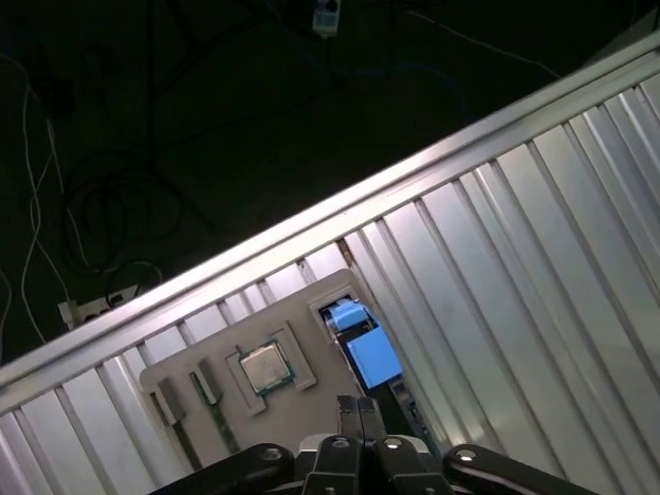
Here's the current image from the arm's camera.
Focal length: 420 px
What's the depth to the spot at (151, 195)? (in cm) No need to be exact. Don't use digits.
One hundred nineteen centimetres.

How much deeper does the spot at (335, 171) sit in the image than the spot at (276, 241)? (in cm) No need to be exact. Don't use digits.
Eighty-four centimetres.

How far away does the spot at (29, 146) sit from the point where this was shot? (in cm) No need to be exact. Don't use digits.
One hundred nineteen centimetres.

How distant is the spot at (335, 171) from the spot at (29, 146)? (in cm) No need to be exact. Don't use digits.
Eighty-eight centimetres.

